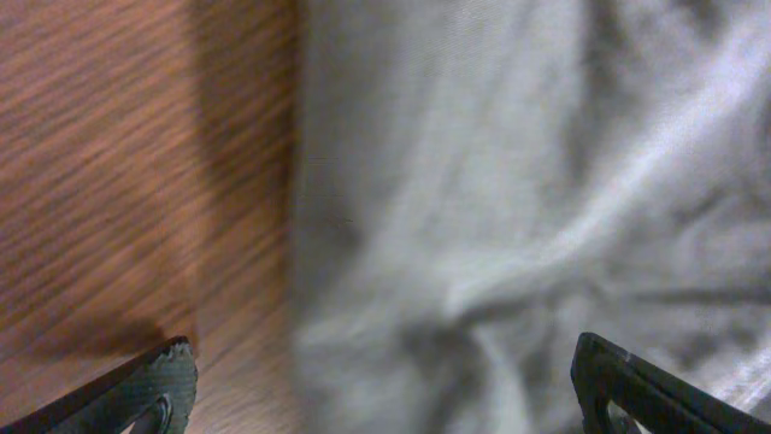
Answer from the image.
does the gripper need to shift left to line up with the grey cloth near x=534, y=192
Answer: no
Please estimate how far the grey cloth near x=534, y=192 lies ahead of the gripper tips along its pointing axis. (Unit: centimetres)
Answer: Approximately 5.6 centimetres.
